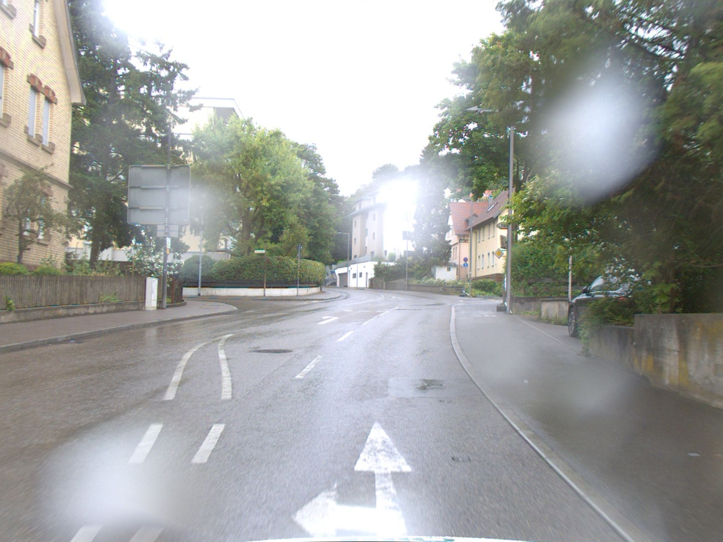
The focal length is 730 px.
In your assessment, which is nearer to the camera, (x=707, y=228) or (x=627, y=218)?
(x=707, y=228)

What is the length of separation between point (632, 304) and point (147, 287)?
17.5 metres

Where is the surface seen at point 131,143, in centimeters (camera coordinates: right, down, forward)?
(-1012, -535, 3206)

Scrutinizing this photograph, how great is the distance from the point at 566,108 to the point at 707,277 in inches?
178

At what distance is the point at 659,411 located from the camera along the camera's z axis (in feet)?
26.4

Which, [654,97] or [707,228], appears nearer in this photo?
[654,97]

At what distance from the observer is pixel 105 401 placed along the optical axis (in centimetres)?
858

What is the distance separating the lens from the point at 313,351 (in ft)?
46.8

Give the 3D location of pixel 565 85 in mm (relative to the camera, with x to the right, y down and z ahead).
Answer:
(2555, -2215, 9118)

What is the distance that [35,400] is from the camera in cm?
849

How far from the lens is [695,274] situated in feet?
42.1

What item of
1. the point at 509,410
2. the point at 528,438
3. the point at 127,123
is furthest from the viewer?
the point at 127,123

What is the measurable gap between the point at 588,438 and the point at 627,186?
164 inches

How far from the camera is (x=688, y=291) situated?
13.0 meters

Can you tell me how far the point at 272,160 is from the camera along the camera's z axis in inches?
1819

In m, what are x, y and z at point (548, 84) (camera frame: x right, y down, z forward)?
(2.40, -2.28, 9.34)

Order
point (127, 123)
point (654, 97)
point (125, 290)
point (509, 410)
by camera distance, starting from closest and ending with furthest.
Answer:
point (654, 97) → point (509, 410) → point (125, 290) → point (127, 123)

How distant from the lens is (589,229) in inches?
481

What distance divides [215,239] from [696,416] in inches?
1644

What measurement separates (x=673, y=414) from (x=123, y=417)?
5873mm

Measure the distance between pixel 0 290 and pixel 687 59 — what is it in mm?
15658

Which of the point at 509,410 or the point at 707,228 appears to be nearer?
the point at 509,410

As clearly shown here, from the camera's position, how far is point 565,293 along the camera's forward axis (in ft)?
99.0
